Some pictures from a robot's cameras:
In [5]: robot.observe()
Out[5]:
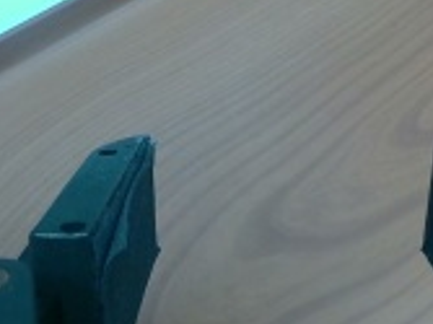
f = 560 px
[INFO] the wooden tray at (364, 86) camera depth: 226 millimetres
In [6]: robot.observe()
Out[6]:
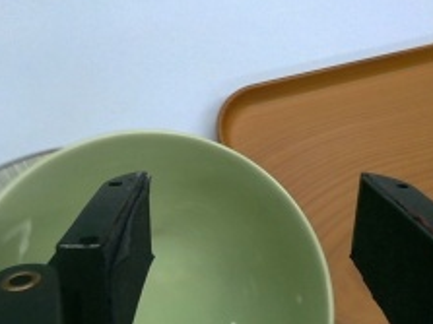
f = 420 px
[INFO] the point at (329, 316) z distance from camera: 142 millimetres
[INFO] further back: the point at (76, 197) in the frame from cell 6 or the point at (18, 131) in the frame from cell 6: the point at (18, 131) in the frame from cell 6
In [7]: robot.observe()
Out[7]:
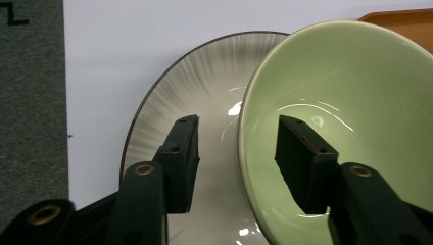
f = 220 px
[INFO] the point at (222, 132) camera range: 156 millimetres
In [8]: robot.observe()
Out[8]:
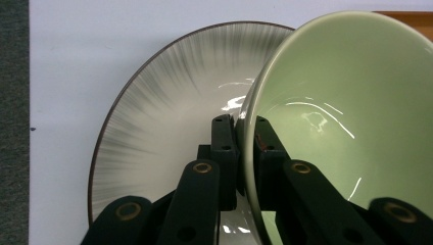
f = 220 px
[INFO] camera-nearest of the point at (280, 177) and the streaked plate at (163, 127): the point at (280, 177)
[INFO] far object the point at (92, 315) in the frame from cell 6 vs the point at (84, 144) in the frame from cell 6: the point at (84, 144) in the frame from cell 6
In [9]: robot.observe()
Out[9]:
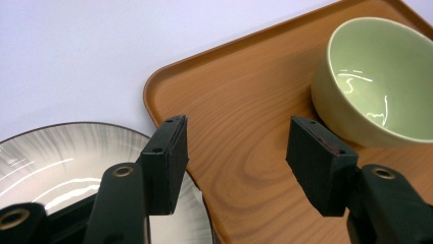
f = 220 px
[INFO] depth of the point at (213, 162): 193 millimetres
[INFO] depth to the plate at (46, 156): 163 millimetres
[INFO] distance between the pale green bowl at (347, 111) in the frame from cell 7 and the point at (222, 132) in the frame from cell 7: 85 millimetres
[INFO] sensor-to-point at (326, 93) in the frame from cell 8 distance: 142 millimetres
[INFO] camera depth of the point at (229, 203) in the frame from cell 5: 204 millimetres
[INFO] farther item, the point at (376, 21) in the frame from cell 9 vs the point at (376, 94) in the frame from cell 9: the point at (376, 94) in the frame from cell 9
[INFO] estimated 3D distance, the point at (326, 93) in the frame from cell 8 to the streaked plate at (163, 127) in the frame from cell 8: 105 millimetres
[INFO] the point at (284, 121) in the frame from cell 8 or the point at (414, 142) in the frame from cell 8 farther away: the point at (284, 121) in the frame from cell 8
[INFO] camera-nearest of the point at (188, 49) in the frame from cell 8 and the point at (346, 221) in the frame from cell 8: the point at (346, 221) in the frame from cell 8
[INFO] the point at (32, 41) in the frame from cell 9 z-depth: 216 millimetres
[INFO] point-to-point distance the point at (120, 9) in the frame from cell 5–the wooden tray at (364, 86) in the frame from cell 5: 105 millimetres
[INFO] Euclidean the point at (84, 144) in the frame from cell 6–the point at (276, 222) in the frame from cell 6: 78 millimetres
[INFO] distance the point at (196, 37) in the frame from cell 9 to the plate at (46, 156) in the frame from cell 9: 181 millimetres
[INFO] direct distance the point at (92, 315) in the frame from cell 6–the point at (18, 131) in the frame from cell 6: 186 millimetres
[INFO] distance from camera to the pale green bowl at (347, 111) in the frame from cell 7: 147 millimetres
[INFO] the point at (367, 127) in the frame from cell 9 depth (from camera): 163 millimetres
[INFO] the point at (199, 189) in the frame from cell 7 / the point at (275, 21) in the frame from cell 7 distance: 149 millimetres
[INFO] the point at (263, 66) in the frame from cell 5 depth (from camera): 228 millimetres
